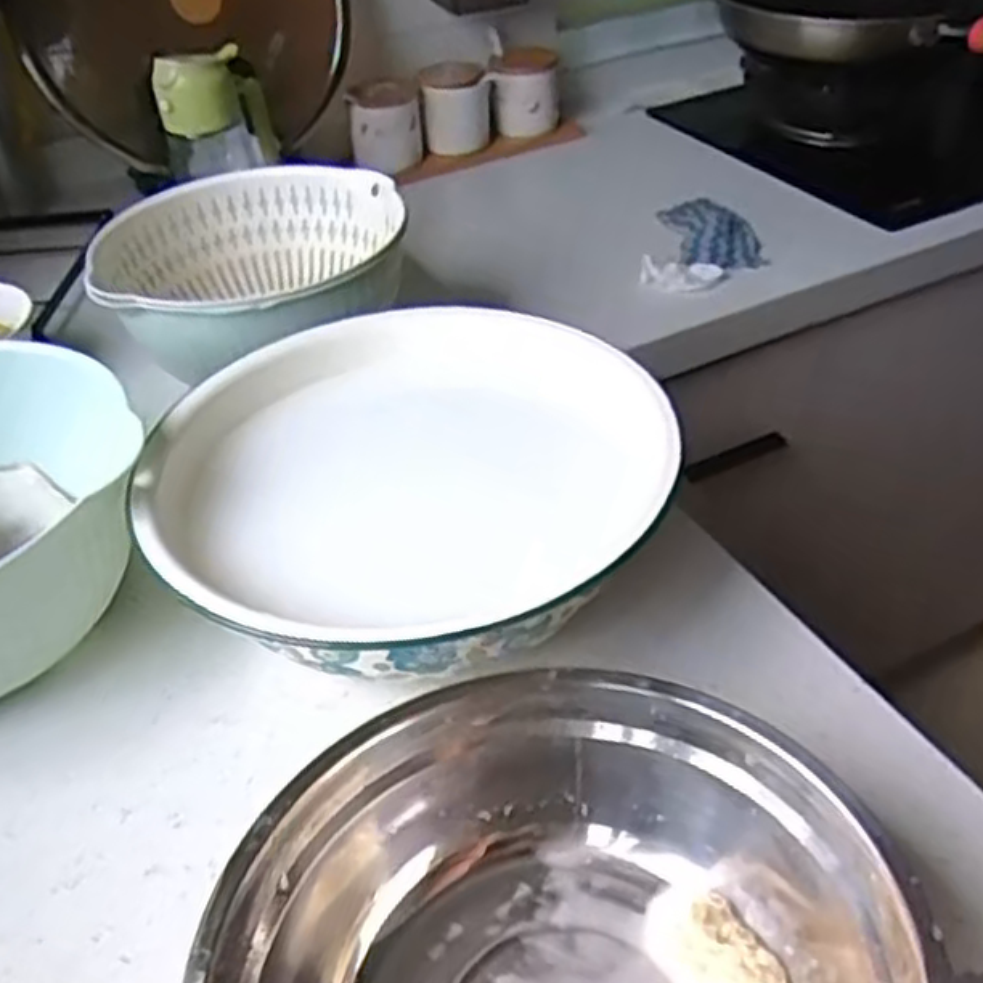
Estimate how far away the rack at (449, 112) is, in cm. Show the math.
Edge pixels: (351, 139), (559, 89)
Real span ~ 25.4 cm
Apparent span = sqrt((559 - 351)**2 + (139 - 89)**2) = 214 px
Focal length ~ 1030 px
Depth = focal length * real span / apparent span = 1030 * 25.4 / 214 = 122.3 cm
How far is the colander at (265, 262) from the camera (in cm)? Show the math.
Edge pixels: (91, 301), (392, 180)
Real span ~ 24.2 cm
Apparent span = sqrt((392 - 91)**2 + (301 - 180)**2) = 324 px
Depth = focal length * real span / apparent span = 1030 * 24.2 / 324 = 76.9 cm
